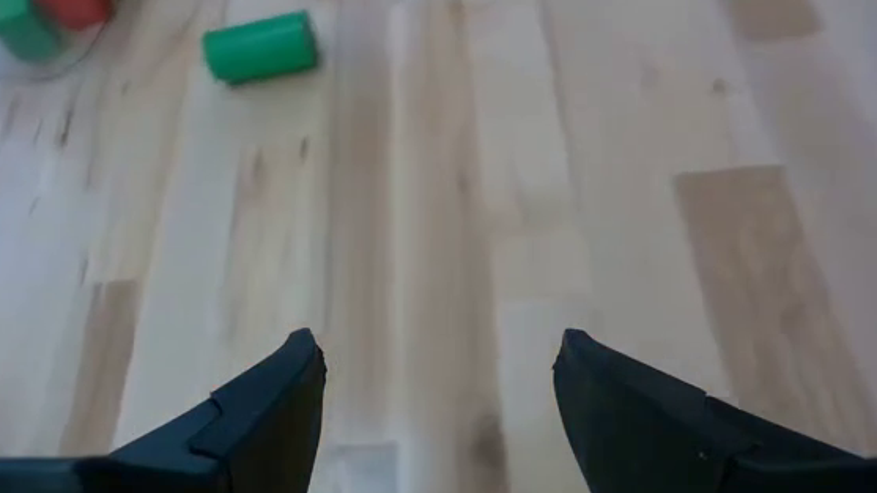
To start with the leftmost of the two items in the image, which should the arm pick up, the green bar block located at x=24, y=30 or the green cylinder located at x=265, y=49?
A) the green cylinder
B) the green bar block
B
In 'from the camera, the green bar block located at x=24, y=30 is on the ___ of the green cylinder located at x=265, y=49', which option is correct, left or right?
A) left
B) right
A
